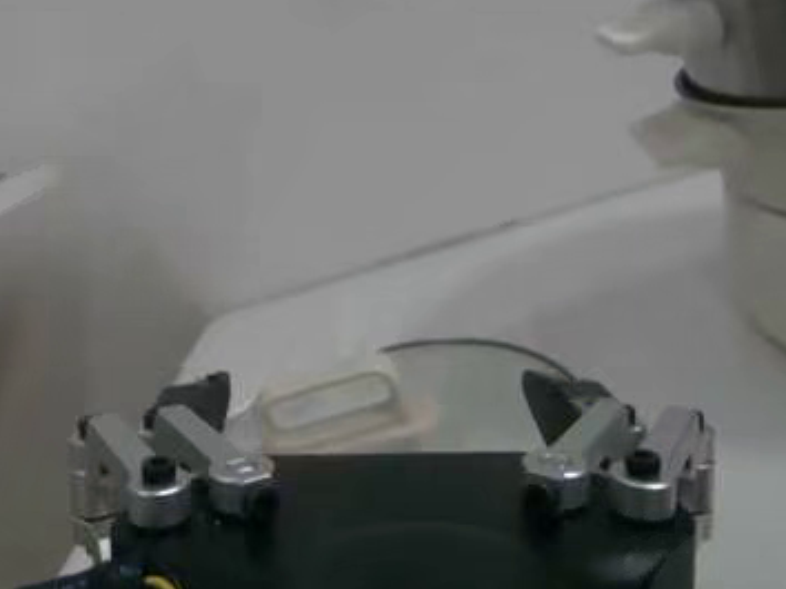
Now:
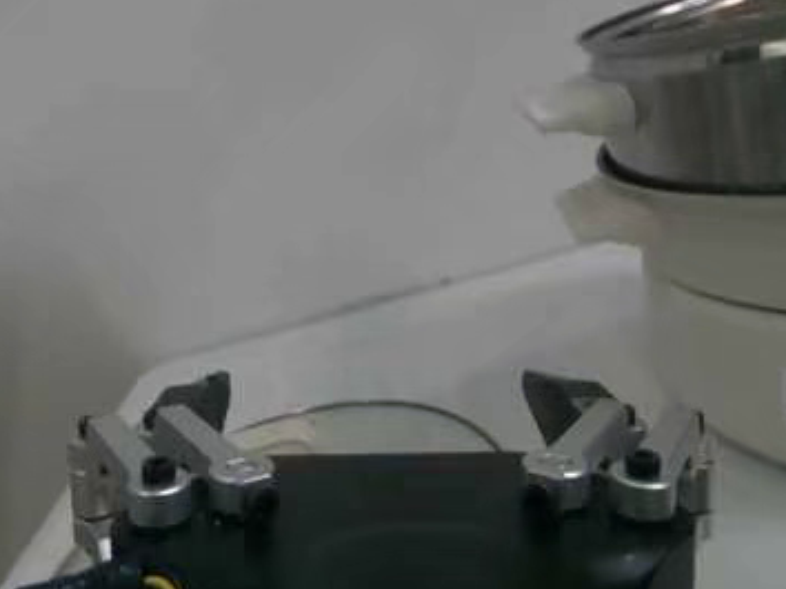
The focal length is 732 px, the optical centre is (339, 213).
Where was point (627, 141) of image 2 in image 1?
[711, 60]
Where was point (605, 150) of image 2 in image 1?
[683, 74]
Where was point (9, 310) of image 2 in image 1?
[80, 264]
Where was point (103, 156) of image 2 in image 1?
[164, 110]
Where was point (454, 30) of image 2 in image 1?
out of view
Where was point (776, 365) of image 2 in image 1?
out of view
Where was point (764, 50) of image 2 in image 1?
out of view
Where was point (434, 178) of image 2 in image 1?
[495, 122]
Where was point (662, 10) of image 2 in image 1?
out of view
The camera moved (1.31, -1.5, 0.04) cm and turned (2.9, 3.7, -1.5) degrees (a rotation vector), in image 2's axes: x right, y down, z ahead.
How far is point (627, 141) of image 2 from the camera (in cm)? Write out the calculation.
Match in image 1: (711, 60)
Lens distortion: small
Without the rotation = (711, 60) rotated by (-2.9, -3.7, 1.5) degrees = (654, 111)
Disparity in y = 111 - 141 = -30 px
Pixels from centre = 111 - 213 = -102 px
Depth = (focal length * move down - pixels from centre * move ahead) / disparity = (732 * (-1.5) - (-102) * 0.04) / (-30) = (-1098 - (-4.08)) / (-30) = -1093.92 / (-30) = 36.5 cm
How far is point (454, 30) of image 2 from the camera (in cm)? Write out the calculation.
Match in image 1: out of view, so can't triangulate
Depth ≈ 67.8 cm
